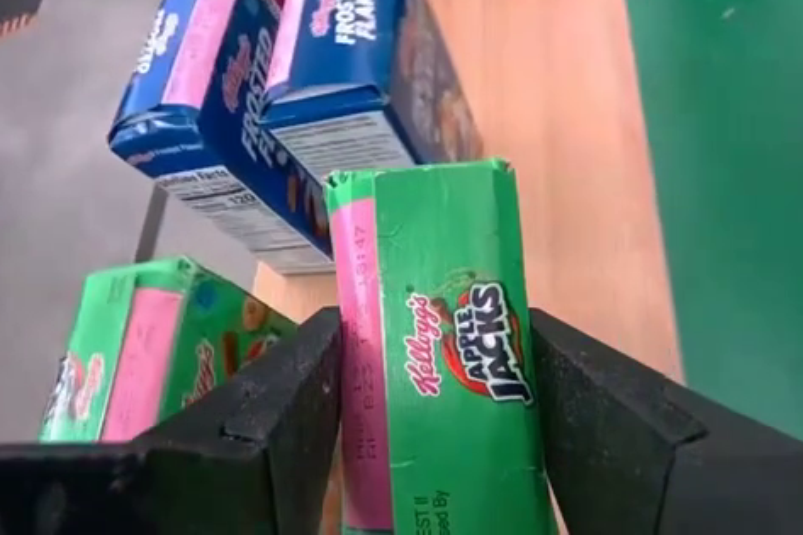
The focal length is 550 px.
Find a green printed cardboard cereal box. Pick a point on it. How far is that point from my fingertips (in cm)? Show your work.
Where the fingertips would meet: pixel (432, 330), depth ~ 11.0 cm
Green printed cardboard cereal box: pixel (438, 347), depth ~ 9.0 cm
Ahead = object depth - fingertip depth = 9.0 - 11.0 = -2.0 cm
Right of the fingertips ~ -0.1 cm
Down from the fingertips ~ -0.1 cm
Straight-line distance = sqrt(ahead**2 + right**2 + down**2) = sqrt((-2.0)**2 + (-0.1)**2 + (-0.1)**2) = 2.0 cm
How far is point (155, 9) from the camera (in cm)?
235.0
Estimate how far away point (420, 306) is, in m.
0.092
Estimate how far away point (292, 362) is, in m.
0.080
